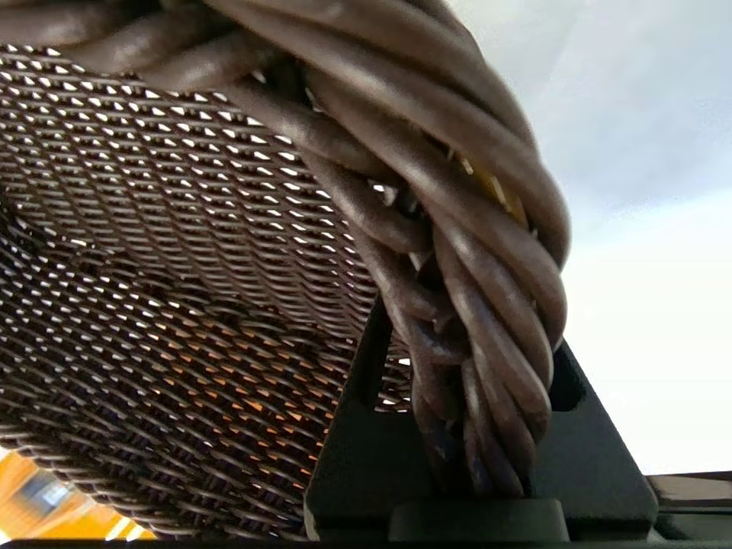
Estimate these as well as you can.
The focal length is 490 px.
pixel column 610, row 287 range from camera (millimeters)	284
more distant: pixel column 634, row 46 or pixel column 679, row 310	pixel column 679, row 310
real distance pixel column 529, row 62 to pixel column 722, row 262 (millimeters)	139
